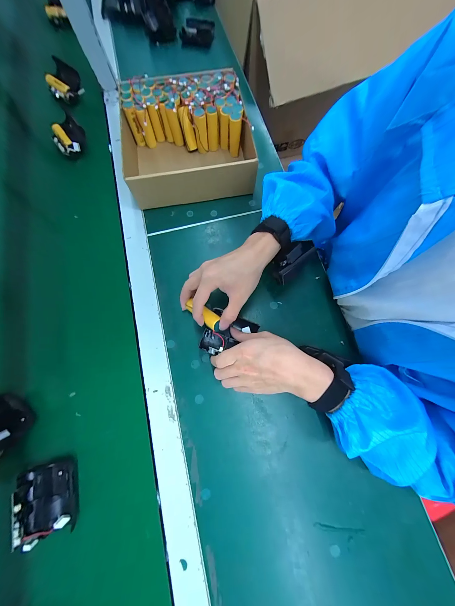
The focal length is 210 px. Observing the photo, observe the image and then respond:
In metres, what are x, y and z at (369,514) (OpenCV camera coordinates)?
(0.187, 0.279, 0.290)

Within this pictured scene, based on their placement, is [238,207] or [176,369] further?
[238,207]

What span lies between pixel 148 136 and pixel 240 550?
70.6 cm

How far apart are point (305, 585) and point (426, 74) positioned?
54.9 cm

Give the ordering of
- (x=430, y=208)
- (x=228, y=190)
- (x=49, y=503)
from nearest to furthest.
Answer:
1. (x=430, y=208)
2. (x=49, y=503)
3. (x=228, y=190)

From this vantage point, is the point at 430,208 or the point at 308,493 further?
the point at 308,493

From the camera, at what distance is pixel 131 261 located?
0.385 meters

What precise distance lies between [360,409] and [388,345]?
0.275 feet

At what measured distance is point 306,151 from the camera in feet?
1.004

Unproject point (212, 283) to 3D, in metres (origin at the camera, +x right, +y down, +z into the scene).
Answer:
(-0.021, -0.027, 0.283)

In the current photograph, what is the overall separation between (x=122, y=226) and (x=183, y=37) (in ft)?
1.893

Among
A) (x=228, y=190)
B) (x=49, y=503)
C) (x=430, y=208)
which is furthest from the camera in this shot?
(x=228, y=190)

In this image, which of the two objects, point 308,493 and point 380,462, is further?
point 308,493

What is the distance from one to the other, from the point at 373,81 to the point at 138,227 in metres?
0.391

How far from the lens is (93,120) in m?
0.569

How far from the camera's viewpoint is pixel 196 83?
408mm

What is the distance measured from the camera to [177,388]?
33.1cm

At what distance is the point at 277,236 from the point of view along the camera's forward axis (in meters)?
0.287

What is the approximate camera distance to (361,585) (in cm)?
27.7

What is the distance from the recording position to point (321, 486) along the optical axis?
0.982ft

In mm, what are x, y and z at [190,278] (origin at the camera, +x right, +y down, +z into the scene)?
(-55, -37, 321)

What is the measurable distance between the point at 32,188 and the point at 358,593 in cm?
122.0

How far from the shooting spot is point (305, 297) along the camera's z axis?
0.376 meters
